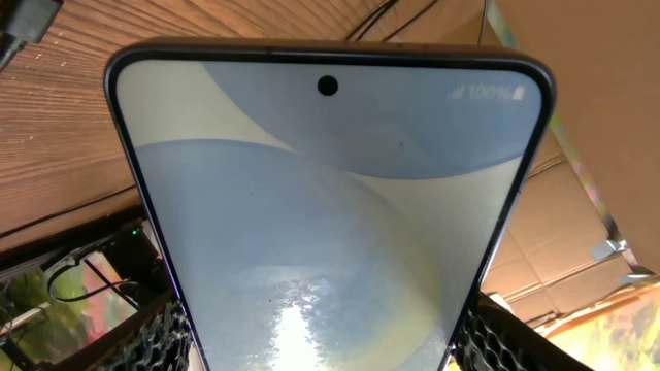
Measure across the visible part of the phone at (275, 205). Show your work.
Real span: about 7.3 cm
Edge pixels: (145, 202), (511, 211)
Span in the image = sqrt((511 - 145)^2 + (211 - 202)^2) = 366 px
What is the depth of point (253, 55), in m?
0.052
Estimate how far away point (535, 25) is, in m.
0.693
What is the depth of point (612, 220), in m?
0.897
